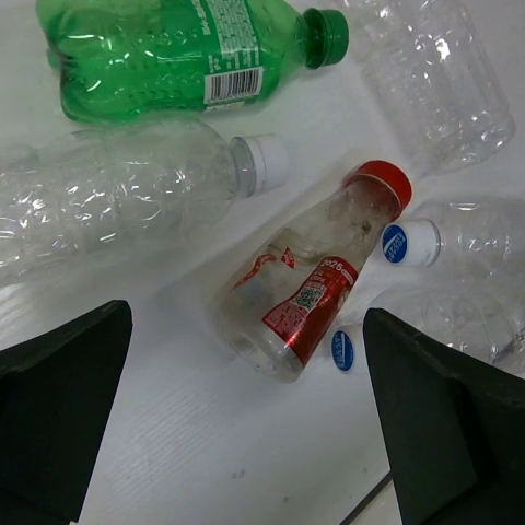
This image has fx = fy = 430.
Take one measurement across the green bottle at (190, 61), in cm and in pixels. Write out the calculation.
Real size ≈ 15.6 cm
Opposite edges: (50, 61), (338, 61)
Size in pixels = 338 - 50 = 288 px
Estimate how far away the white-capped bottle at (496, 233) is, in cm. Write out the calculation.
Real size ≈ 5.2 cm
Opposite edges: (496, 198), (497, 273)
Size in pixels = √((497 - 496)² + (273 - 198)²) = 75 px
Depth = focal length · real size / size in pixels = 430 · 5.2 / 75 = 29.8 cm
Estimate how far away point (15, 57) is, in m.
0.22
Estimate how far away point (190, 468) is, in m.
0.25
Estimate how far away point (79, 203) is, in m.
0.23
